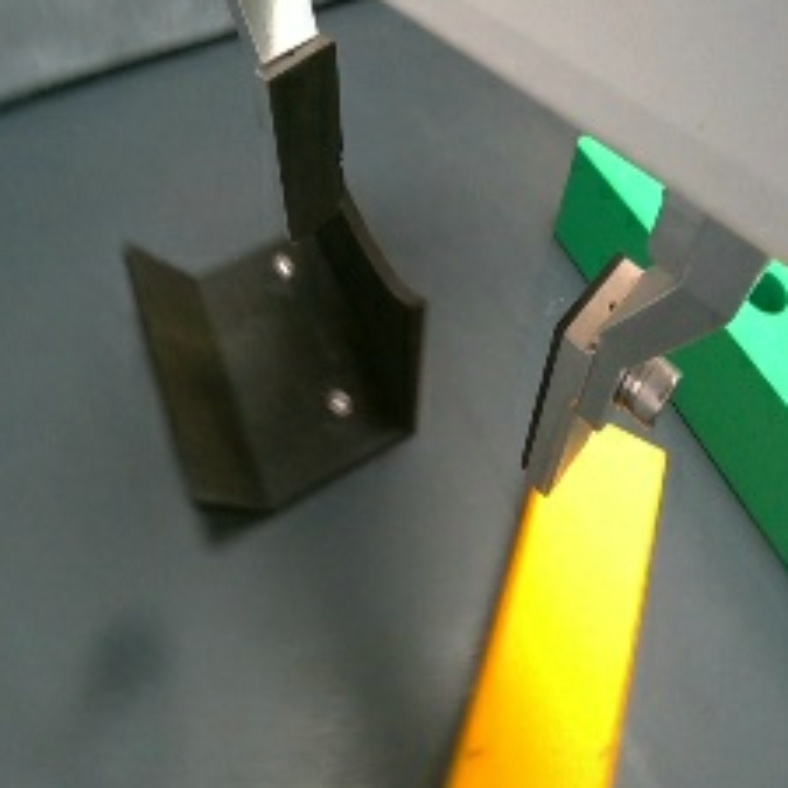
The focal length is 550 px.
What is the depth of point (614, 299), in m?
0.113
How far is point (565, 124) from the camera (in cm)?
37.8
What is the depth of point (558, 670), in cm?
19.9
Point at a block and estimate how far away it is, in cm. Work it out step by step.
Position in the image: (530, 786)
Edge pixels: (491, 640), (629, 679)
Size in the image = √((629 − 491)² + (679 − 640)²) = 143 px
Physical size ≈ 5.1 cm
Distance = focal length × physical size / size in the image = 550 × 5.1 / 143 = 19.6 cm
